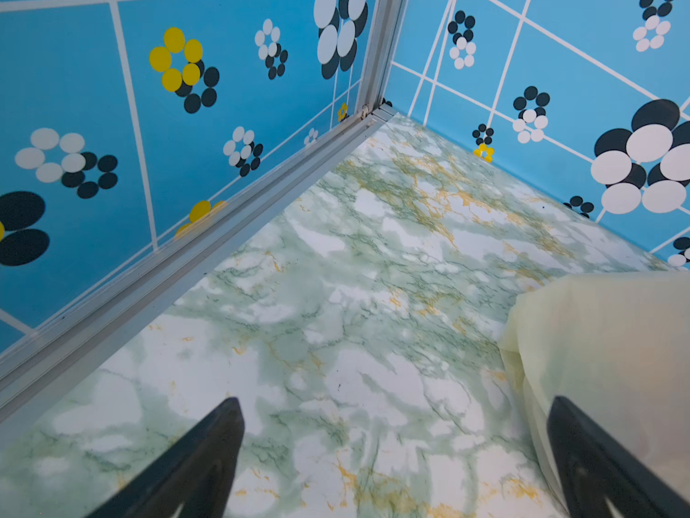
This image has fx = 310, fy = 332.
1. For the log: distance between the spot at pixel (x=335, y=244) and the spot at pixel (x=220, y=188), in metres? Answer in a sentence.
The Euclidean distance from the spot at pixel (x=335, y=244) to the spot at pixel (x=220, y=188) measures 0.158 m.
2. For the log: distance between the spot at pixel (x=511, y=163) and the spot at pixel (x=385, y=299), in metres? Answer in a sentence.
The Euclidean distance from the spot at pixel (x=511, y=163) to the spot at pixel (x=385, y=299) measures 0.388 m.
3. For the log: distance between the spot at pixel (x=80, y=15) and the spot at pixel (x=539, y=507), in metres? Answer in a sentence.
The Euclidean distance from the spot at pixel (x=80, y=15) to the spot at pixel (x=539, y=507) measures 0.446 m.
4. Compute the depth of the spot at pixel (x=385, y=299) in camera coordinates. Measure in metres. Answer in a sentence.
The z-distance from the camera to the spot at pixel (x=385, y=299) is 0.319 m.
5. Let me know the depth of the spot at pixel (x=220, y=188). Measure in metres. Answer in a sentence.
Judging by eye, the spot at pixel (x=220, y=188) is 0.392 m from the camera.
